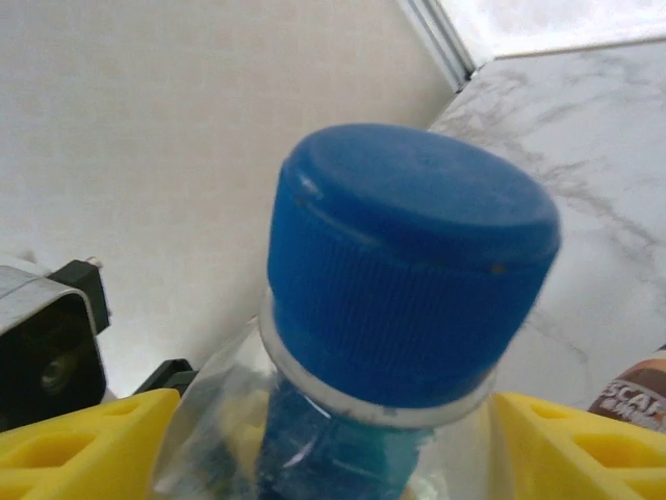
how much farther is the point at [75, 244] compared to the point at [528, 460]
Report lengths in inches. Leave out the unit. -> 19.6
